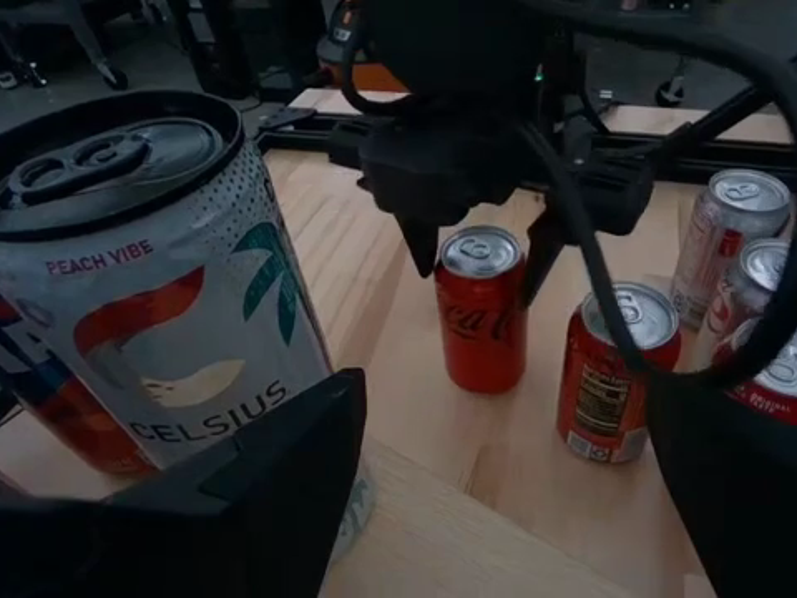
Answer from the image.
If this photo were rotated 90 degrees clockwise, would the red can at [482, 258] end up below or above the white can at [113, 210]?
below
If the image were mistakenly rotated 180 degrees, which side of centre would the white can at [113, 210] land on, left or right?
right
